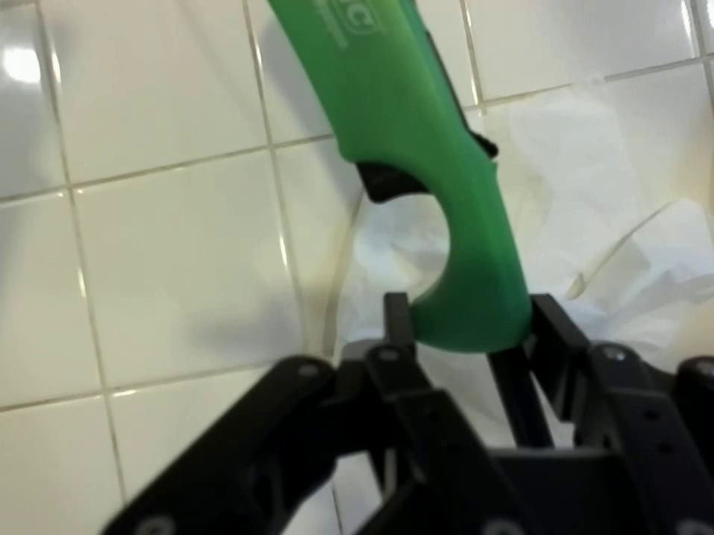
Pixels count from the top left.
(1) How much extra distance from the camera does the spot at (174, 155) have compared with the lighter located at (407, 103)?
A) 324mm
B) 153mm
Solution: B
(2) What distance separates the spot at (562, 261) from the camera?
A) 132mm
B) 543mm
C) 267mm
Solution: C
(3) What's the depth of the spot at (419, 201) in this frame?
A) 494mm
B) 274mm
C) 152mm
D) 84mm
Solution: B
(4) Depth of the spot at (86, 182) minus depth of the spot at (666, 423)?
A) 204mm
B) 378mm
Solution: A
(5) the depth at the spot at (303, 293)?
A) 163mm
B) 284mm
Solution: B
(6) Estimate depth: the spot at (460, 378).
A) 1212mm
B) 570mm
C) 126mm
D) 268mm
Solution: D
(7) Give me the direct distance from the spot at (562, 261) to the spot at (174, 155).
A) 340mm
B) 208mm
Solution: B
